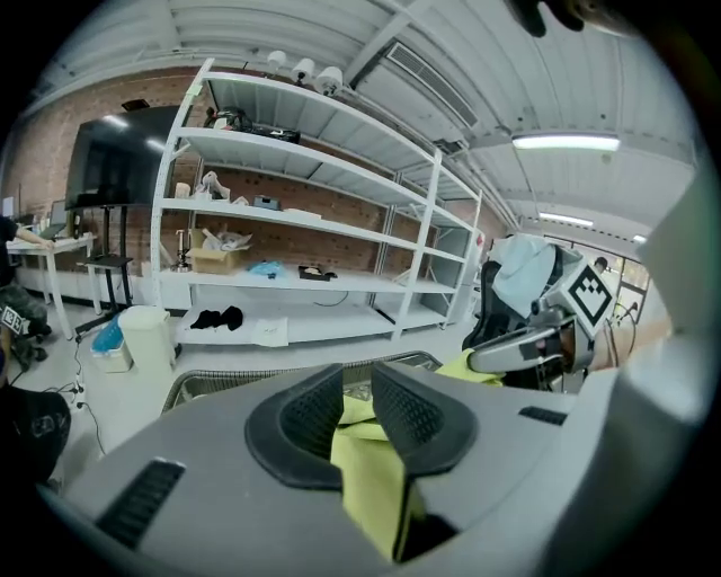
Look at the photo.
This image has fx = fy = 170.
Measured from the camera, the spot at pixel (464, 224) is 5.7 feet away.
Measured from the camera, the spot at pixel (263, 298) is 5.1 feet away.
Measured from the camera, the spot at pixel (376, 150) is 4.5 feet away.
